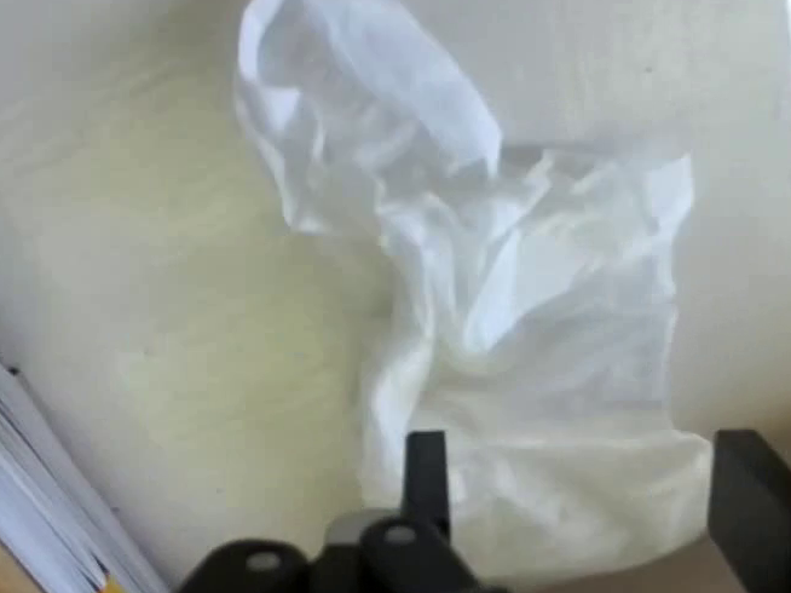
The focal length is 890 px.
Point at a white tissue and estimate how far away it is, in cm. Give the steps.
Position in the image: (497, 242)
Opposite edges: (349, 287), (691, 175)
Apparent size = √((691 - 349)² + (287 - 175)²) = 360 px
Physical size ≈ 9.0 cm
Distance = focal length × physical size / apparent size = 890 × 9.0 / 360 = 22.2 cm
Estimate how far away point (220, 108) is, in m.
0.193
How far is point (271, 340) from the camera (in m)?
0.234
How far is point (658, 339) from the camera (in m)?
0.233
